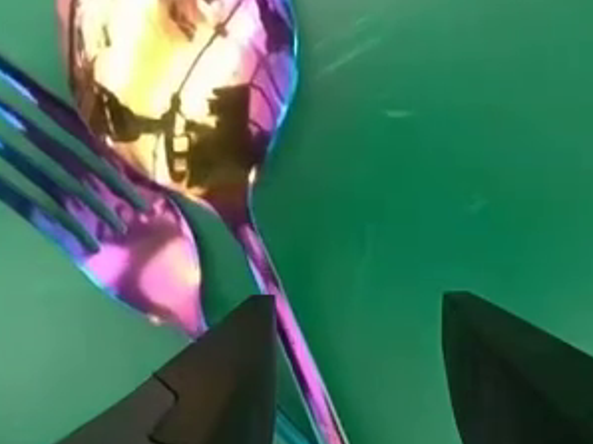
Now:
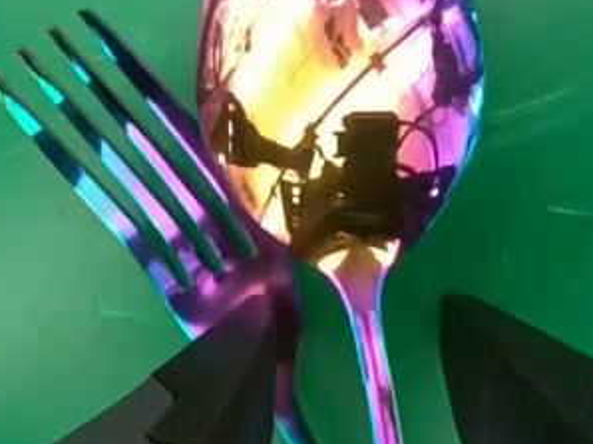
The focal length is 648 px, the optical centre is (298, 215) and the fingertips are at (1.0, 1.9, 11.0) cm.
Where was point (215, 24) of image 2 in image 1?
[77, 30]
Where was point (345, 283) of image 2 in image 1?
[216, 204]
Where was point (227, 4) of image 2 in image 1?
[83, 10]
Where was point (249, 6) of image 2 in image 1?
[101, 6]
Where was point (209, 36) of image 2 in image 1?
[75, 41]
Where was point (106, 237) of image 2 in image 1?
[21, 226]
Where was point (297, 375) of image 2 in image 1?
[203, 296]
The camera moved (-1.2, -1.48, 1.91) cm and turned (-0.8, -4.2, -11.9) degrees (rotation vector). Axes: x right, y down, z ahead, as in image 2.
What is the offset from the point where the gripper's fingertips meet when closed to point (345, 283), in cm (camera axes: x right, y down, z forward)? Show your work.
Match in image 1: (216, 204)
Lens distortion: small
With the camera's turn undone = (216, 204) rotated by (0.8, 4.2, 11.9) degrees = (268, 183)
Parallax in y = 183 - 283 = -100 px
Pixels from centre = 183 - 215 = -32 px
Depth = (focal length * move down - pixels from centre * move ahead) / parallax = (648 * (-1.48) - (-32) * 1.91) / (-100) = (-959.04 - (-61.12)) / (-100) = -897.92 / (-100) = 9.0 cm
Right of the camera = (x - centre x) * depth / focal length = (345 - 298) * 9.0 / 648 = 0.7 cm
Down from the camera = (y - centre y) * depth / focal length = (283 - 215) * 9.0 / 648 = 0.9 cm
From the fingertips = (right, down, depth) - fingertips = (0.7, 0.9, 9.0) - (1.0, 1.9, 11.0) = (-0.3, -1.0, -2.0) cm
Between the fingers? maybe
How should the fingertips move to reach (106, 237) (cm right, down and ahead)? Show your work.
Match in image 1: (21, 226)
Lens distortion: small
With the camera's turn undone = (21, 226) rotated by (0.8, 4.2, 11.9) degrees = (80, 166)
Parallax in y = 166 - 237 = -71 px
Pixels from centre = 166 - 215 = -49 px
Depth = (focal length * move down - pixels from centre * move ahead) / parallax = (648 * (-1.48) - (-49) * 1.91) / (-71) = (-959.04 - (-93.59)) / (-71) = -865.45 / (-71) = 12.2 cm
Right of the camera = (x - centre x) * depth / focal length = (106 - 298) * 12.2 / 648 = -3.6 cm
Down from the camera = (y - centre y) * depth / focal length = (237 - 215) * 12.2 / 648 = 0.4 cm
From the fingertips = (right, down, depth) - fingertips = (-3.6, 0.4, 12.2) - (1.0, 1.9, 11.0) = (-4.6, -1.5, 1.2) cm
Between the fingers? no
